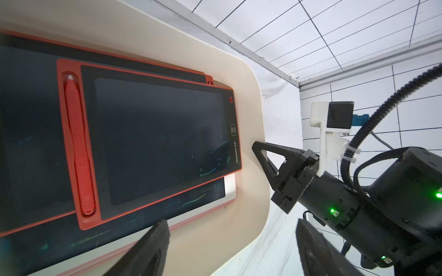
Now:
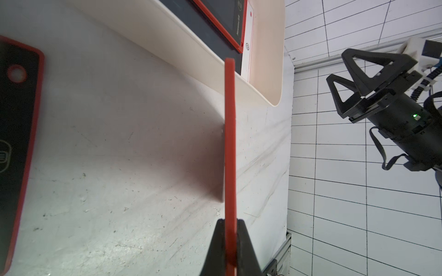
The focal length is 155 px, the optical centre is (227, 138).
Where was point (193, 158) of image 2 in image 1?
out of view
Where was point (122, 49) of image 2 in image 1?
out of view
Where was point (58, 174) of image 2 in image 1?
out of view
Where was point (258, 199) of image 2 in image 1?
out of view
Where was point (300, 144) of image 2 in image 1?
hidden
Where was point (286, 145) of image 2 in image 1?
hidden
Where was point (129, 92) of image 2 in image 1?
out of view
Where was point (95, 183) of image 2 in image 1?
out of view
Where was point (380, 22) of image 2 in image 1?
[408, 26]
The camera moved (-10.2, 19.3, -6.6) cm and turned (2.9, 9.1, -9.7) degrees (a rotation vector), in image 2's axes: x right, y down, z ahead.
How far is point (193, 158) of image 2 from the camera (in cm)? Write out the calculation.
Match in image 1: out of view, so can't triangulate
Estimated depth ≈ 23.0 cm
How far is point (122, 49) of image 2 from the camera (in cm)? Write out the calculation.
Match in image 1: out of view, so can't triangulate
Estimated depth ≈ 15.4 cm
